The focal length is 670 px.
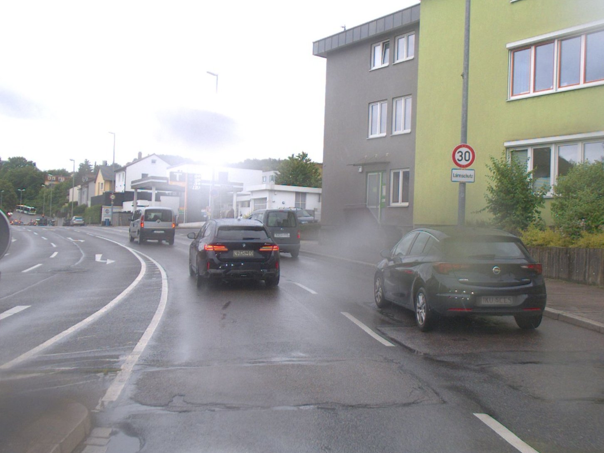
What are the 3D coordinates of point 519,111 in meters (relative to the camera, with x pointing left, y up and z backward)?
(-7.33, 3.69, -22.36)

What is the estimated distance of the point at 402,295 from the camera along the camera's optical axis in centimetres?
1092

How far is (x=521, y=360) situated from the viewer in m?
8.53

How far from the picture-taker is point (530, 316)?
878 cm

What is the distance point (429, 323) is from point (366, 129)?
24.7 metres

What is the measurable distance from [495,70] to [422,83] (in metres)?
3.56

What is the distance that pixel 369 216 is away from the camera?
1191 inches

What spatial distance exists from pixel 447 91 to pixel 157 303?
1619 cm

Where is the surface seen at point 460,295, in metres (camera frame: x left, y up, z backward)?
(-2.08, -0.87, -8.80)

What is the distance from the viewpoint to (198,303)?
14218 millimetres

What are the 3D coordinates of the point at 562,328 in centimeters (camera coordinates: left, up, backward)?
(-357, -133, -913)

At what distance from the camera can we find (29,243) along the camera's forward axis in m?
4.88

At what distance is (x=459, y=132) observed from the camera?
2459cm

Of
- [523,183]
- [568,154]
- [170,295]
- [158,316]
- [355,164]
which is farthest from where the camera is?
[355,164]

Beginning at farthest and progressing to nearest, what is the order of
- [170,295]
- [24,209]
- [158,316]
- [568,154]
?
1. [568,154]
2. [170,295]
3. [158,316]
4. [24,209]

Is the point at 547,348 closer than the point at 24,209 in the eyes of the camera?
No

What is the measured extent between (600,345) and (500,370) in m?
1.29

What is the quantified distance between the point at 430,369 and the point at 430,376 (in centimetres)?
9

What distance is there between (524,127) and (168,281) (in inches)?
508

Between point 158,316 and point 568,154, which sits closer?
point 158,316

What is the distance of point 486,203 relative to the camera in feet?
76.8

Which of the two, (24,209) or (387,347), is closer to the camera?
(24,209)

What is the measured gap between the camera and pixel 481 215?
77.3 feet
